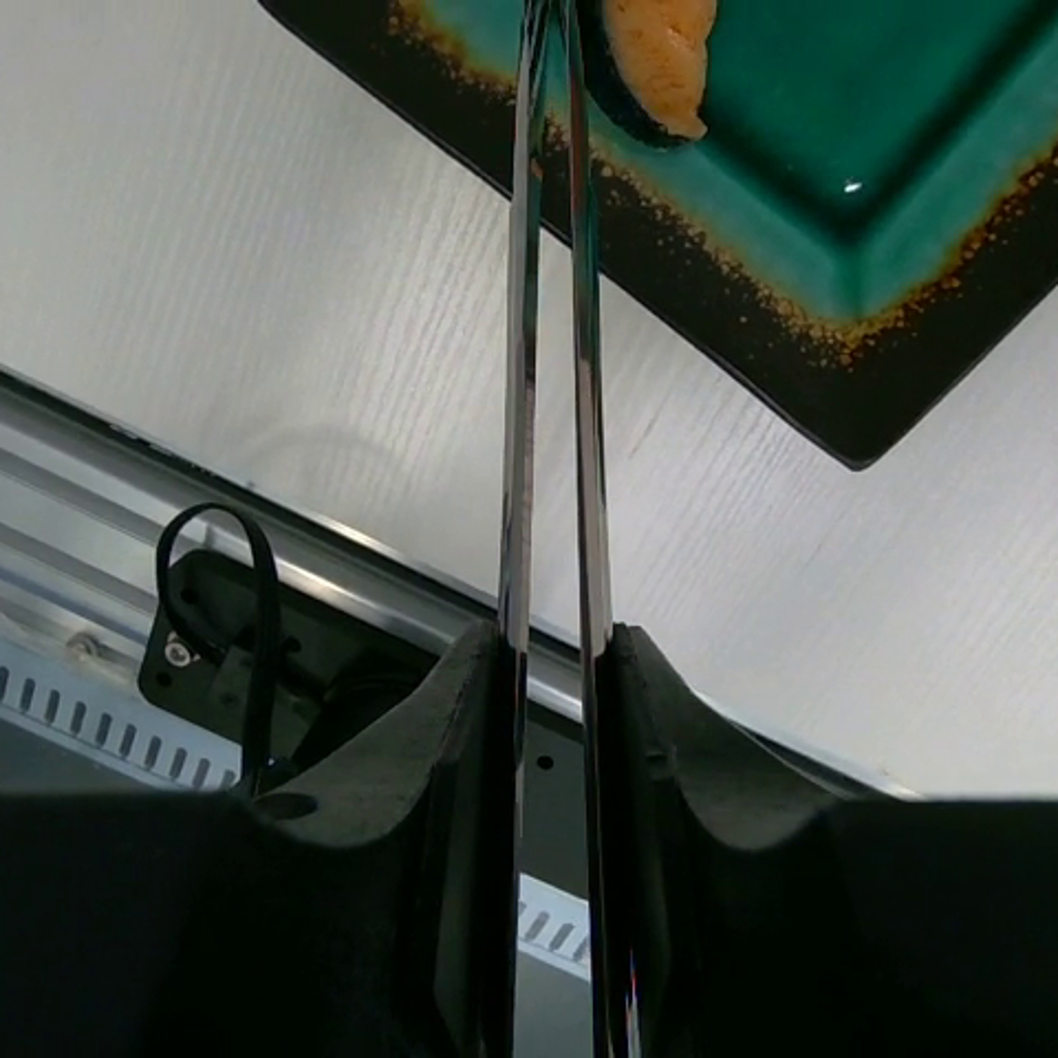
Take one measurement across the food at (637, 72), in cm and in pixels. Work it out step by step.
True size: about 2.9 cm
Endpoints: (587, 72), (706, 72)
Size in pixels = 706 - 587 = 119 px
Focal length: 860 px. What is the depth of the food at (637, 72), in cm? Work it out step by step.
Distance = focal length * true size / size in pixels = 860 * 2.9 / 119 = 21.0 cm
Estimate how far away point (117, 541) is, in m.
0.302
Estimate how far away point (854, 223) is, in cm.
22.8
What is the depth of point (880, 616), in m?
0.285
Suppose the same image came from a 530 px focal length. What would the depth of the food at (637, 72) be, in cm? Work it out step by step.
Distance = focal length * true size / size in pixels = 530 * 2.9 / 119 = 12.9 cm
